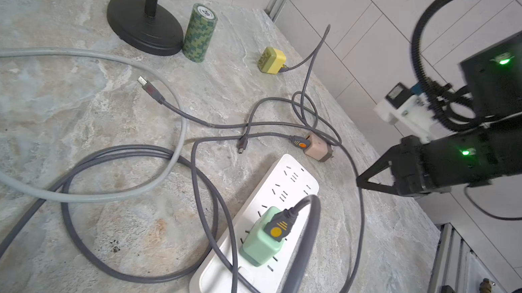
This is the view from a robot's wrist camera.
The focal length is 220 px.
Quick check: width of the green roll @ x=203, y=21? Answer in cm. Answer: The green roll @ x=203, y=21: about 3.9 cm.
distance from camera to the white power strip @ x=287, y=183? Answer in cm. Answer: It's about 30.0 cm away.
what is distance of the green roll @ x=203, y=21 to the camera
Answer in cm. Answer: It's roughly 33.1 cm from the lens.
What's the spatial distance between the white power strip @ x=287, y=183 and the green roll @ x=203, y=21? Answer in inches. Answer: 10.0 in
